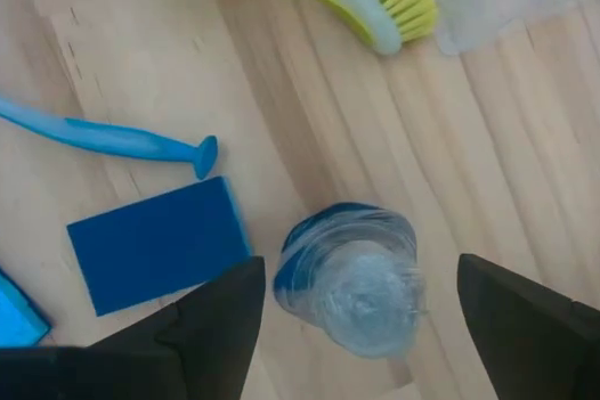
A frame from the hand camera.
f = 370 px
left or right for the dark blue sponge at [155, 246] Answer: I'd say left.
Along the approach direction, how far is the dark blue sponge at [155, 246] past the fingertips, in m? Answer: I'd say 0.118m.
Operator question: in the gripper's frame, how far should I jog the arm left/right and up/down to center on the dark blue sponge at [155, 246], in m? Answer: It's 0.123m to the left and 0.052m down in the gripper's frame.
